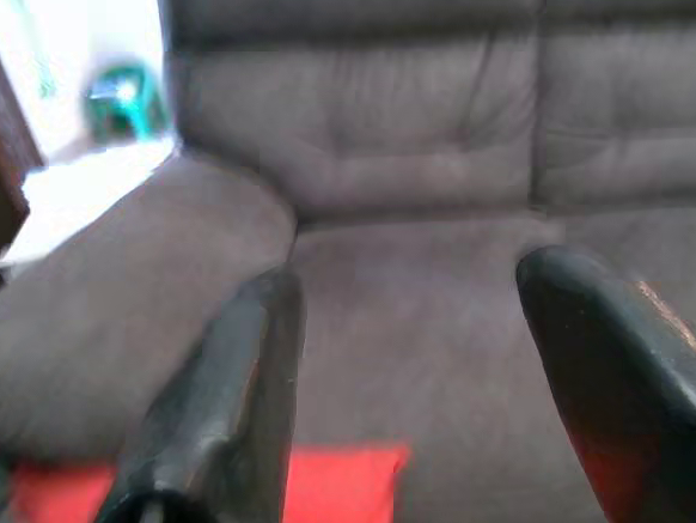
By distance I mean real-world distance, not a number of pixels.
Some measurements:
| range point <328, 85> to point <288, 205> | 23.0 centimetres |
| spatial distance point <215, 278> to point <298, 329> | 54.9 centimetres |
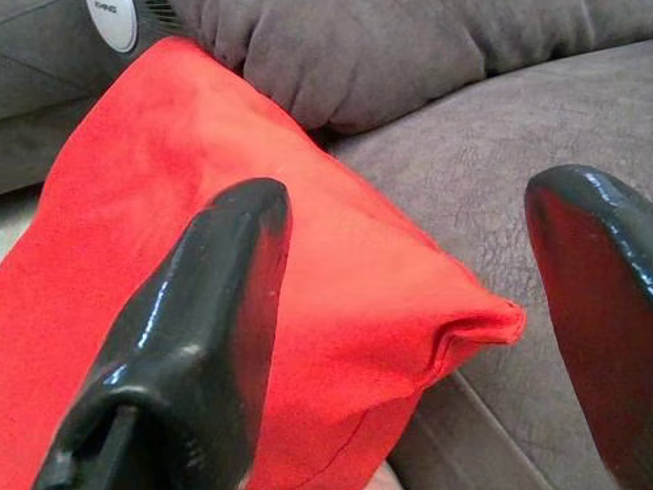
| range point <152, 188> to point <5, 80> | 64.7 centimetres |
| spatial distance point <34, 113> to point <649, 270> | 91.8 centimetres |
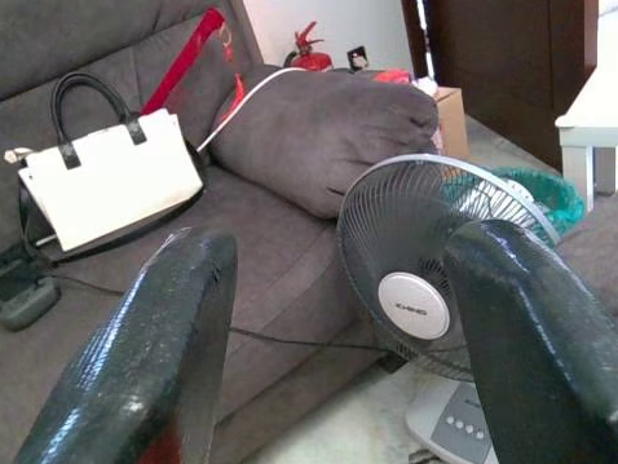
| range point <428, 385> to point <203, 443> | 98.6 centimetres |
| spatial distance point <607, 296> to point <406, 135> | 46.7 centimetres |
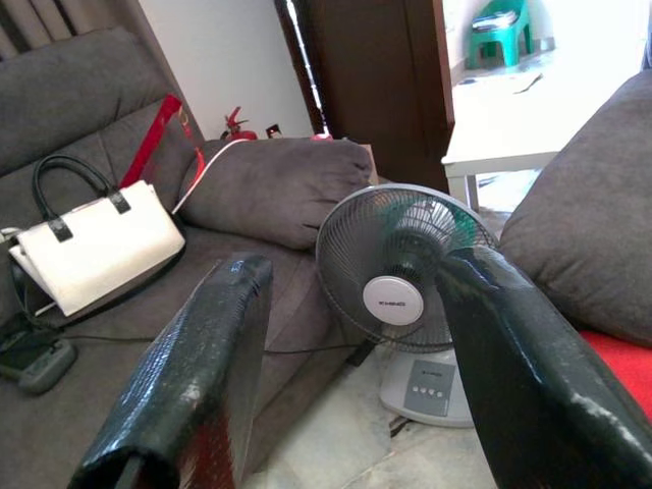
| range point <334, 454> to point <398, 240> | 53.4 centimetres |
| spatial distance point <609, 170> to point <300, 321> | 56.2 centimetres |
